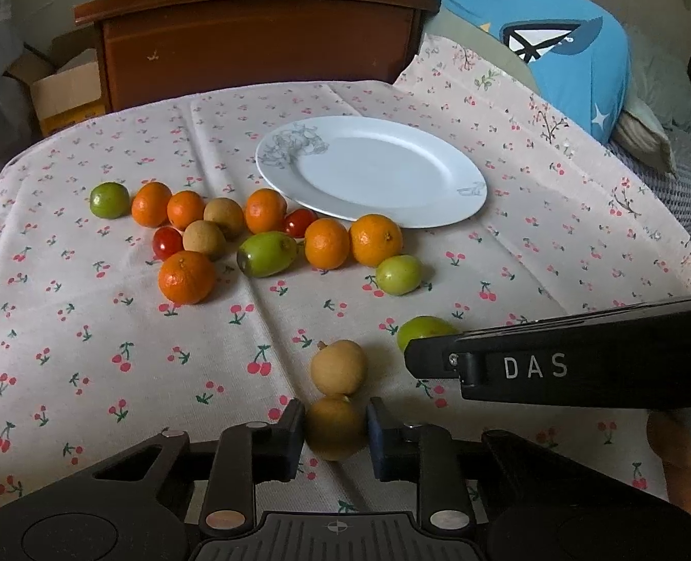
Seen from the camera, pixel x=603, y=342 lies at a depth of 3 in.
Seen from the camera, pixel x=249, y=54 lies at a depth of 17 in.
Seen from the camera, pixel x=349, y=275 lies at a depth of 9 in.
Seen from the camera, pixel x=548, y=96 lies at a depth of 13 in.
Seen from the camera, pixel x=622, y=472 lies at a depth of 6 in.
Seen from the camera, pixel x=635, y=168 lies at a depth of 17 in.
